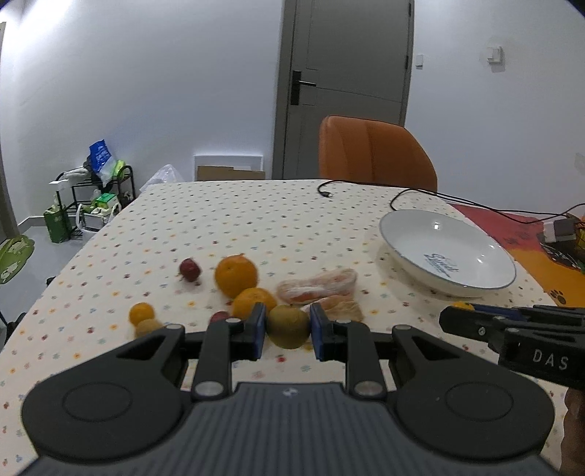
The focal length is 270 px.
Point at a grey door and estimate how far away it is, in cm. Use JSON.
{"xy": [347, 88], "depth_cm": 151.3}
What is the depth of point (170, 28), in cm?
119.3
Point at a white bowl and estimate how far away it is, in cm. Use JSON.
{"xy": [448, 253], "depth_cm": 35.7}
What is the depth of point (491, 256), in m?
0.324
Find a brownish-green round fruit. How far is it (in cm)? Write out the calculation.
Pixel: (288, 326)
Edge pixels: (288, 305), (288, 349)
Size in the image = 349 - 305 = 44 px
True size: about 2.2 cm
Distance from the camera = focal length * true size / size in the image = 270 * 2.2 / 44 = 13.5 cm
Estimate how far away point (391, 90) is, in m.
1.526
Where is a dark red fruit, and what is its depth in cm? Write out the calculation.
Pixel: (190, 270)
Edge pixels: (181, 262), (197, 278)
Size in the image = sqrt((197 - 181)^2 + (278 - 262)^2) = 23 px
True size: about 2.3 cm
Distance from the camera = focal length * true size / size in the image = 270 * 2.3 / 23 = 27.0 cm
